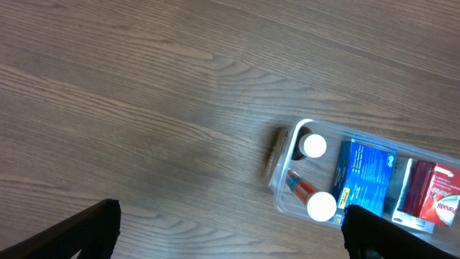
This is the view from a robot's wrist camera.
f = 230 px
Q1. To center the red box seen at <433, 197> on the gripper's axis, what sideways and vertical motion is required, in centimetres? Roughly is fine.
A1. 30 to the right, then 17 down

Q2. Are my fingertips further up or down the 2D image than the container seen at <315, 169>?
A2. down

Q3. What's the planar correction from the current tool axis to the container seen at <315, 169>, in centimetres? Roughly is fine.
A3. 15 to the right, then 17 down

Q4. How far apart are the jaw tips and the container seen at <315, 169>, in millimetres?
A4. 350

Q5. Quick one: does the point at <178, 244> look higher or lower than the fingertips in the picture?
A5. lower

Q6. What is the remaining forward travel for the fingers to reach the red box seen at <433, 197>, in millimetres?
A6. 194

